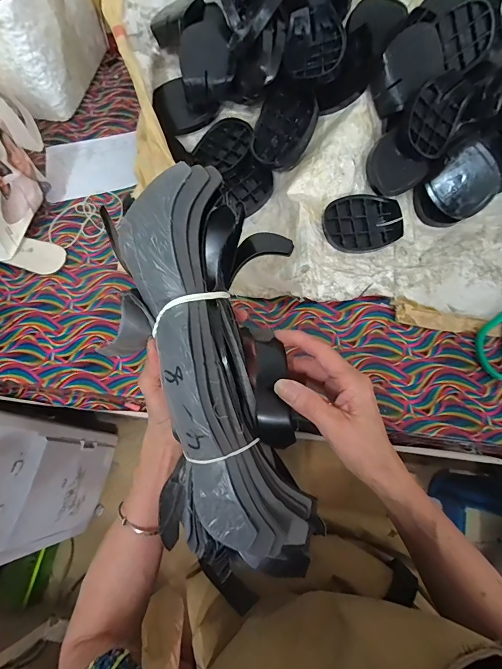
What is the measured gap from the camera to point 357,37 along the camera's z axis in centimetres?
51.1

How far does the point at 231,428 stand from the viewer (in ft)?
0.908

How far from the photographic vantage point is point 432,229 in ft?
1.865

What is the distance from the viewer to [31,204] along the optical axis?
553mm

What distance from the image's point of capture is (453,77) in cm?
51.1

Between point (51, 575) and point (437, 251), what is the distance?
1305mm

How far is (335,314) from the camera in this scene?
0.518m

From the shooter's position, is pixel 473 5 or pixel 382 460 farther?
pixel 473 5

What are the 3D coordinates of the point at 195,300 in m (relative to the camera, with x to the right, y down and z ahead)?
(-0.044, -0.027, 0.278)

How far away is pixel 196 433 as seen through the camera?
0.279 meters

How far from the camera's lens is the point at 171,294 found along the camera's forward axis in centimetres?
27.8

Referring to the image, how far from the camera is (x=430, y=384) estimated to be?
485 millimetres

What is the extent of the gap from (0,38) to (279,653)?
855 millimetres

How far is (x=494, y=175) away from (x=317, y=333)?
34.8 centimetres

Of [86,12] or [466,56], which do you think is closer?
[466,56]

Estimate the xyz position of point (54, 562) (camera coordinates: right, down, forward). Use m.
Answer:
(-0.583, 0.674, 1.034)

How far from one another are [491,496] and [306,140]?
0.897 m

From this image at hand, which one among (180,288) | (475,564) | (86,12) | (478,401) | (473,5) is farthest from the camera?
(86,12)

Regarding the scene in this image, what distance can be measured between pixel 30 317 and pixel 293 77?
0.531 meters

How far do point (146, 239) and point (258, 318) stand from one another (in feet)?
0.881

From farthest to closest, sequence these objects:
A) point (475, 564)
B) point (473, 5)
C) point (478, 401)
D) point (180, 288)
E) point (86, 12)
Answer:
point (86, 12), point (473, 5), point (478, 401), point (475, 564), point (180, 288)

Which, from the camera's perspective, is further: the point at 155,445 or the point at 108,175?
the point at 108,175

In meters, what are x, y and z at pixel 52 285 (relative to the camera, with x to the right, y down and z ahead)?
(-0.310, -0.077, 0.547)
